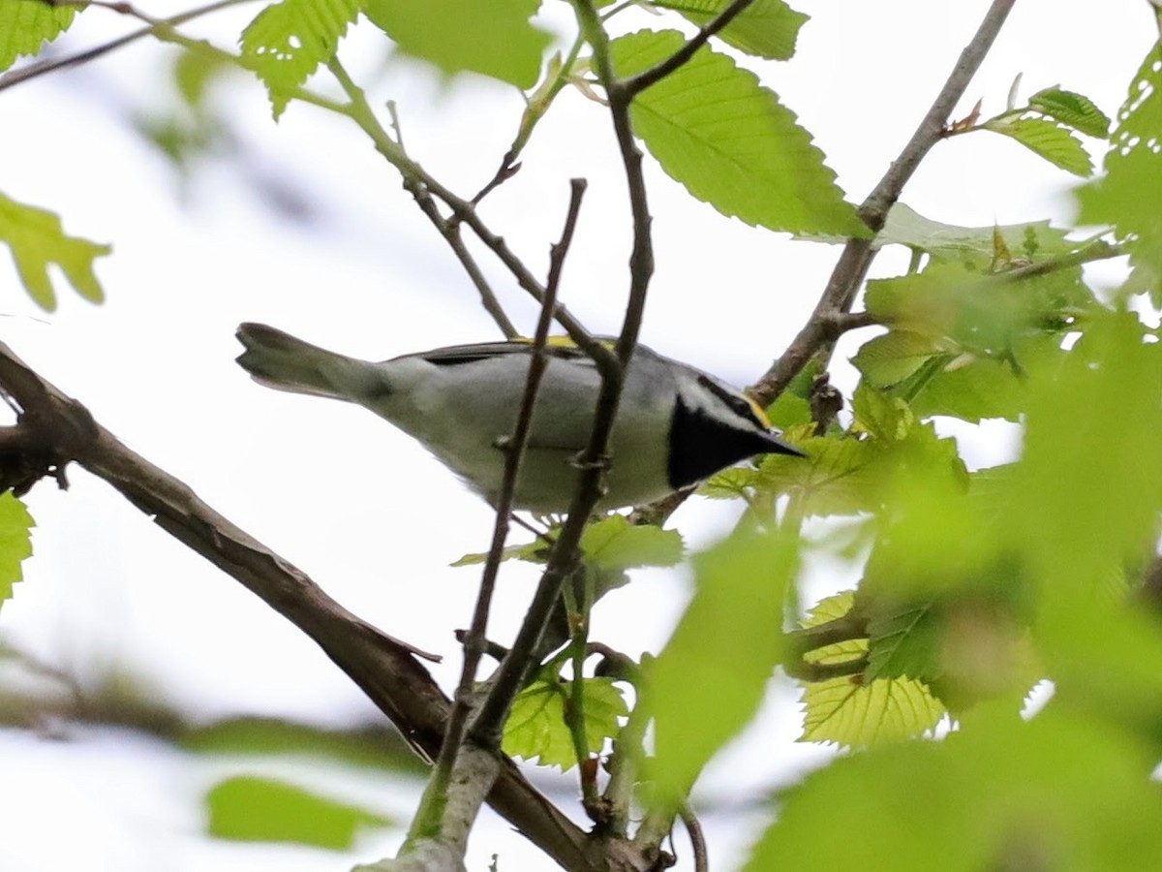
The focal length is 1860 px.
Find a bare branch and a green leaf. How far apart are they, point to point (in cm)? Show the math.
Bare branch: at (452, 756), depth ≈ 46.9 cm
Green leaf: at (718, 655), depth ≈ 31.0 cm
Offset in the image plane ≈ 7.1 cm
Depth offset = 46.9 - 31.0 = 15.9 cm
Straight-line distance = √(offset in the image plane² + depth offset²) = √(7.1² + 15.9²) = 17.4 cm
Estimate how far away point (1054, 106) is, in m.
0.61
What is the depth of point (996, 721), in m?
0.30
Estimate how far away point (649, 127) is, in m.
0.48
